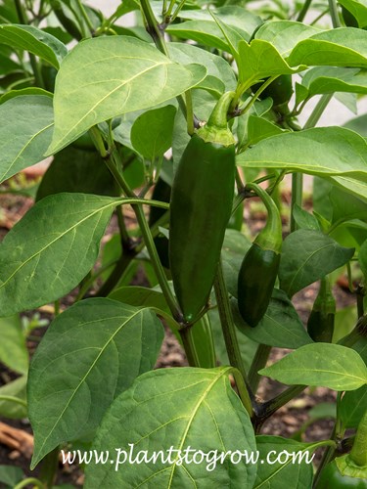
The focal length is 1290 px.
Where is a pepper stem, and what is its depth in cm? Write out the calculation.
Pixel: (271, 223)
Opposite edges: (256, 184), (276, 252)
Size in pixels = sqrt((276 - 256)**2 + (252 - 184)**2) = 71 px
Physical size ~ 3.4 cm
Depth = focal length * physical size / size in pixels = 1290 * 3.4 / 71 = 61.8 cm
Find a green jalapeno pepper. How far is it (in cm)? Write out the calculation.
Pixel: (201, 209)
Opposite edges: (185, 321), (224, 94)
Size in pixels = sqrt((224 - 185)**2 + (321 - 94)**2) = 230 px
Physical size ~ 10.1 cm
Depth = focal length * physical size / size in pixels = 1290 * 10.1 / 230 = 56.6 cm
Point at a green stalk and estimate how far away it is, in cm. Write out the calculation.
Pixel: (228, 324)
Opposite edges: (219, 262), (246, 383)
Size in pixels = sqrt((246 - 219)**2 + (383 - 262)**2) = 124 px
Physical size ~ 5.8 cm
Depth = focal length * physical size / size in pixels = 1290 * 5.8 / 124 = 60.3 cm
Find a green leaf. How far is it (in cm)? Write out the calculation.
Pixel: (87, 367)
Opposite edges: (32, 466), (134, 308)
Size in pixels = sqrt((134 - 32)**2 + (466 - 308)**2) = 188 px
Physical size ~ 8.7 cm
Depth = focal length * physical size / size in pixels = 1290 * 8.7 / 188 = 59.7 cm
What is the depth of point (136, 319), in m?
0.614
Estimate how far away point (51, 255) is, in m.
0.570
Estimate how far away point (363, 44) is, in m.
0.548
